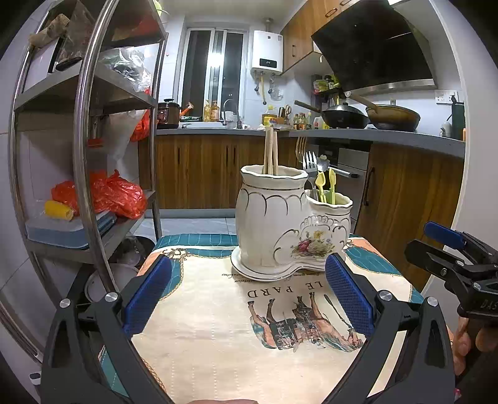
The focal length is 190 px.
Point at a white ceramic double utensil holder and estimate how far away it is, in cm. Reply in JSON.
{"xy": [288, 232], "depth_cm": 21.6}
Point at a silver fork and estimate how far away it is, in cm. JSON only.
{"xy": [310, 166], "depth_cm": 29.4}
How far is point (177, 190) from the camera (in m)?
1.580
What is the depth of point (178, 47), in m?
1.487
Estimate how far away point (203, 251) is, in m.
0.309
